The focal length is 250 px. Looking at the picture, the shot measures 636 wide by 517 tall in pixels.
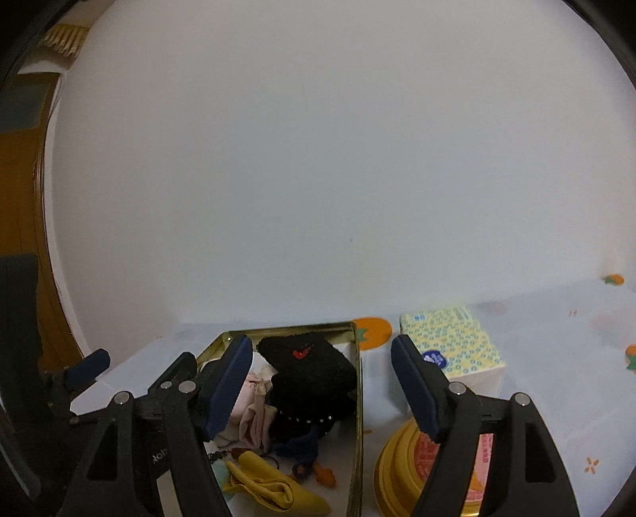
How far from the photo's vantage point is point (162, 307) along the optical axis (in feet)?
1.507

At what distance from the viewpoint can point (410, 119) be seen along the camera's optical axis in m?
0.284

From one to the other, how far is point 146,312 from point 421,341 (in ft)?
1.900

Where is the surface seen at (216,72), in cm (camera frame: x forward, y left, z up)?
(29.4, 18.4, 34.9)

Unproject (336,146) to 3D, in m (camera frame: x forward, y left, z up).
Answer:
(0.318, -0.022, 0.178)

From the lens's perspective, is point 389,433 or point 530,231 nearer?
point 389,433

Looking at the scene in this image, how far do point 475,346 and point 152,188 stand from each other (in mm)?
556

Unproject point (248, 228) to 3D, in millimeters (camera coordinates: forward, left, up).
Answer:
(376, 116, 69)

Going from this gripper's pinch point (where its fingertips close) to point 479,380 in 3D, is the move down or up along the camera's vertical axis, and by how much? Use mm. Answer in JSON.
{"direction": "down", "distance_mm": 52}

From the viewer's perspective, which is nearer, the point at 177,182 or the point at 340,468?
the point at 340,468

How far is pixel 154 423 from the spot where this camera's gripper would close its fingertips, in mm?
94

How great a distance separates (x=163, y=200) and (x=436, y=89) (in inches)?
19.68

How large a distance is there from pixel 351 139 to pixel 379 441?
0.362 meters

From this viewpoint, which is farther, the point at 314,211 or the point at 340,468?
the point at 314,211

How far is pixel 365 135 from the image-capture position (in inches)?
12.01

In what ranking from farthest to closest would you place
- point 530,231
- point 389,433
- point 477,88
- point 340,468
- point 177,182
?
point 177,182 > point 530,231 > point 477,88 > point 389,433 > point 340,468

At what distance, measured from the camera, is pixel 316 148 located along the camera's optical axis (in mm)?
323

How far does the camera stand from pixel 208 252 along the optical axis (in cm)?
39.9

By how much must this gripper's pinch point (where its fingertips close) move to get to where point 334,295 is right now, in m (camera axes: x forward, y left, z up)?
(0.259, -0.020, -0.001)

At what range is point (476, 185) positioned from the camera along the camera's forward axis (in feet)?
0.965

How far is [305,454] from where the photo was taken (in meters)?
0.161

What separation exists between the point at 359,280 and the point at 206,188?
11.63 inches

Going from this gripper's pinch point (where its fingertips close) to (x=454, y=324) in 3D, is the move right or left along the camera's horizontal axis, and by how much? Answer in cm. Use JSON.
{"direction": "right", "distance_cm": 13.8}

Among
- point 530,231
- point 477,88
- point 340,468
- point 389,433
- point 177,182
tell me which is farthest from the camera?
point 177,182

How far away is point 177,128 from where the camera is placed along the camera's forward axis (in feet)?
1.098

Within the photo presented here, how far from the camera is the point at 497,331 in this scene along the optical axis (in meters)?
0.267

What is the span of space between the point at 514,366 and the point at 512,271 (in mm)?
198
